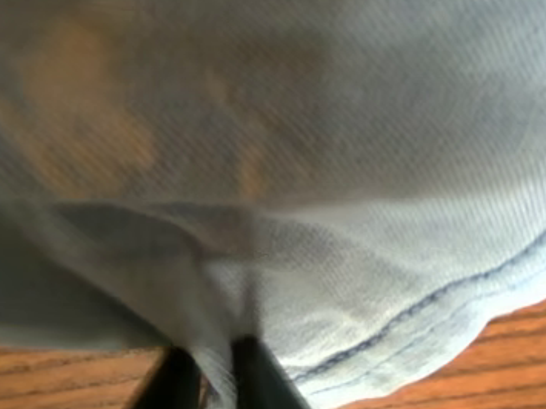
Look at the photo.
1. Estimate, in the real 3D scene, the distance from the spot at (286, 217) to the spot at (469, 197).
A: 1 cm B: 3 cm
B: 3 cm
2. Could you tell me how far apart the spot at (377, 216) and the spot at (99, 145) really are?
A: 4 cm B: 9 cm C: 2 cm D: 18 cm
A: 4 cm
3. How far into the scene is the spot at (377, 216), counting from the camera?
A: 40 cm B: 13 cm C: 23 cm D: 8 cm
D: 8 cm
4. Say how far the spot at (2, 134) is from the spot at (354, 149).
A: 3 cm B: 1 cm C: 5 cm
C: 5 cm
5. What's the distance to the spot at (2, 134) from the camera position?
A: 6 cm B: 8 cm
A: 6 cm
6. Depth to the spot at (354, 149), please.
A: 4 cm B: 7 cm
B: 7 cm
7. Is the spot at (469, 197) out past 4 cm from the camera?
A: Yes B: No
A: Yes
8. In this picture, how far from the camera is the spot at (99, 145)?
A: 6 cm B: 3 cm
A: 6 cm
